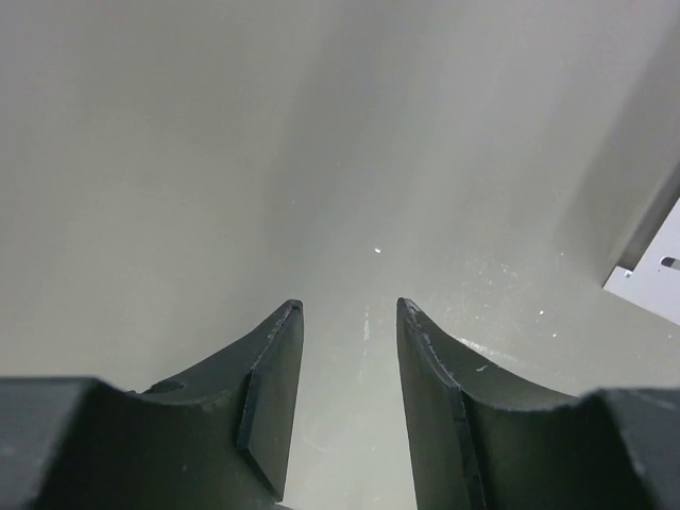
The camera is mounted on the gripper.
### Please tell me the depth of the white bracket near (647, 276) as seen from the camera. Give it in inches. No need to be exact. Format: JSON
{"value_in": 11}

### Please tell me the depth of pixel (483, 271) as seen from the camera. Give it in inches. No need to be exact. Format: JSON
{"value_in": 12}

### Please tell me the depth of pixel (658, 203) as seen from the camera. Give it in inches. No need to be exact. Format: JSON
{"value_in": 11}

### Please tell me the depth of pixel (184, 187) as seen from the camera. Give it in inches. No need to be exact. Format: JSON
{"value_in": 11}

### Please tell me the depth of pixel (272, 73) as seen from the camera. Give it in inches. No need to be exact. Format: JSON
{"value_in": 11}

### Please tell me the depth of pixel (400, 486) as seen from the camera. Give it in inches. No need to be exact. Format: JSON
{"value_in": 13}

